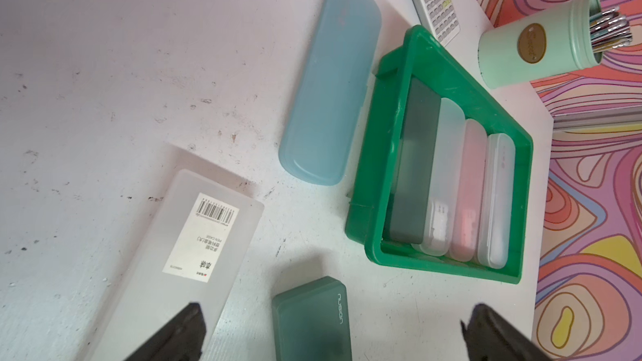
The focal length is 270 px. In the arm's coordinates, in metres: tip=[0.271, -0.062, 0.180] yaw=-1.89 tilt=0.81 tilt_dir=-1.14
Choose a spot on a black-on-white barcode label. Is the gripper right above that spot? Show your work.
Black-on-white barcode label: pixel (204, 234)
Spot straight below the gripper: (219, 242)
Offset right in the image ~ -0.012 m
Offset up in the image ~ 0.008 m
Image right, in the arm's axes = (cos(yaw), sin(yaw)) = (cos(-1.89), sin(-1.89)) = (-0.314, -0.949)
Image up, in the arm's axes = (-sin(yaw), cos(yaw)) = (0.949, -0.314)
Move = offset right * image right + offset up * image up = -0.012 * (-0.314, -0.949) + 0.008 * (0.949, -0.314) = (0.011, 0.009) m
Target = tip + move = (0.271, -0.062) + (0.011, 0.009) = (0.282, -0.053) m
Distance to move = sqrt(0.011**2 + 0.009**2) = 0.014 m
Lined up (within 0.02 m)? 0.014 < 0.02, so yes
